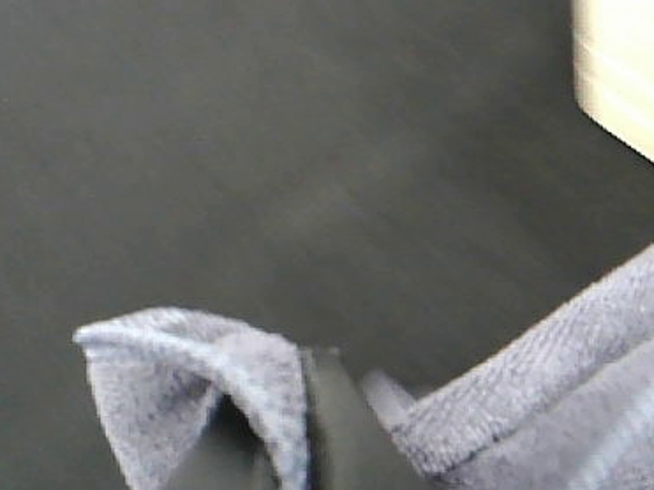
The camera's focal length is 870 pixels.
Report the depth value at the point at (50, 69).
Roughly 73.1 centimetres.
What depth does the camera see the point at (221, 487) at?
8.4 centimetres from the camera.
is the point at (159, 143) behind the point at (503, 314) depth-wise
Yes or no?
yes
Determine whether the point at (339, 0) or the point at (524, 215) is closer to the camera.
The point at (524, 215), I think.
Guess how far the point at (145, 80) is from the lens.
It's roughly 70.4 centimetres from the lens.
How distant is the point at (221, 487) from the point at (159, 143)?
I'd say 60.0 centimetres.
